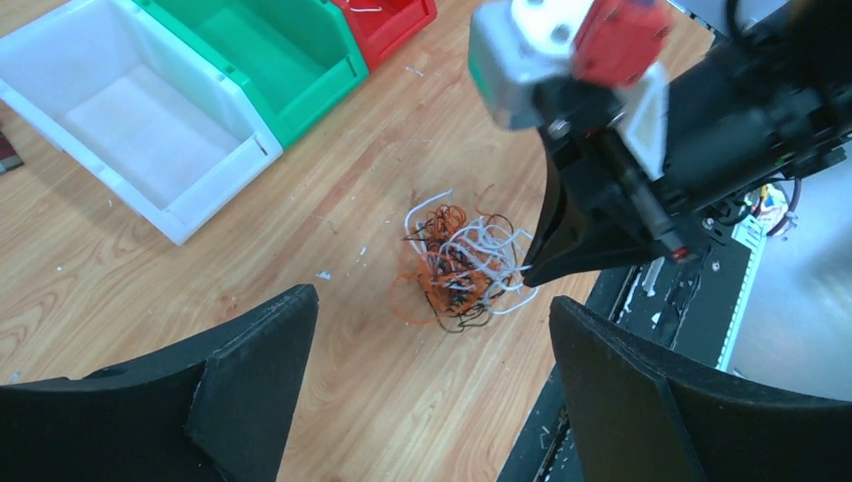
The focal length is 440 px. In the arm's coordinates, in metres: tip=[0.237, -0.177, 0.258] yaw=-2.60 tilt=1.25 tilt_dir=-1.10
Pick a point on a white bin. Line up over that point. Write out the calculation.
White bin: at (117, 90)
Where the gripper would land: (377, 366)
Error right in the image ≈ -0.259 m
Error up in the image ≈ 0.235 m
Image right, in the arm's axes = (cos(yaw), sin(yaw)) = (cos(-2.60), sin(-2.60)) = (-0.857, -0.516)
Image up, in the arm's axes = (-sin(yaw), cos(yaw)) = (0.516, -0.857)
Move = error right · image right + error up · image up = -0.259 · (-0.857, -0.516) + 0.235 · (0.516, -0.857) = (0.343, -0.068) m
Goal = tip + move = (0.237, -0.177) + (0.343, -0.068) = (0.580, -0.245) m
Distance to move = √(0.343² + (-0.068)²) = 0.350 m
Lined up before the move (within 0.02 m)? 0.350 ≥ 0.02, so no
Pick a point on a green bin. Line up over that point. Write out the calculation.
Green bin: at (279, 44)
Where the gripper would land: (377, 366)
Error right in the image ≈ -0.126 m
Error up in the image ≈ 0.321 m
Image right, in the arm's axes = (cos(yaw), sin(yaw)) = (cos(-2.60), sin(-2.60)) = (-0.857, -0.516)
Image up, in the arm's axes = (-sin(yaw), cos(yaw)) = (0.516, -0.857)
Move = error right · image right + error up · image up = -0.126 · (-0.857, -0.516) + 0.321 · (0.516, -0.857) = (0.274, -0.210) m
Goal = tip + move = (0.237, -0.177) + (0.274, -0.210) = (0.511, -0.387) m
Distance to move = √(0.274² + (-0.210)²) = 0.345 m
Lined up before the move (within 0.02 m)? 0.345 ≥ 0.02, so no
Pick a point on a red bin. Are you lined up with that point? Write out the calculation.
Red bin: at (377, 39)
Where the gripper would land: (377, 366)
Error right in the image ≈ -0.026 m
Error up in the image ≈ 0.311 m
Image right, in the arm's axes = (cos(yaw), sin(yaw)) = (cos(-2.60), sin(-2.60)) = (-0.857, -0.516)
Image up, in the arm's axes = (-sin(yaw), cos(yaw)) = (0.516, -0.857)
Move = error right · image right + error up · image up = -0.026 · (-0.857, -0.516) + 0.311 · (0.516, -0.857) = (0.183, -0.253) m
Goal = tip + move = (0.237, -0.177) + (0.183, -0.253) = (0.420, -0.430) m
Distance to move = √(0.183² + (-0.253)²) = 0.312 m
Lined up (within 0.02 m)? 0.312 ≥ 0.02, so no
